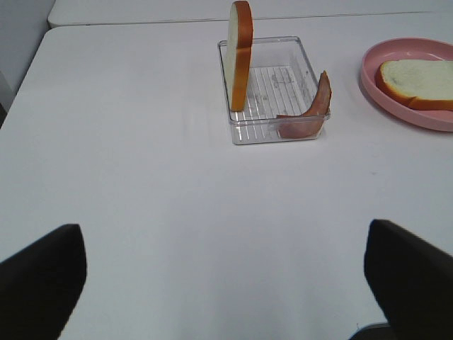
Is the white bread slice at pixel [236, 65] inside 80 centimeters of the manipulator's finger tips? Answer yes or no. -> yes
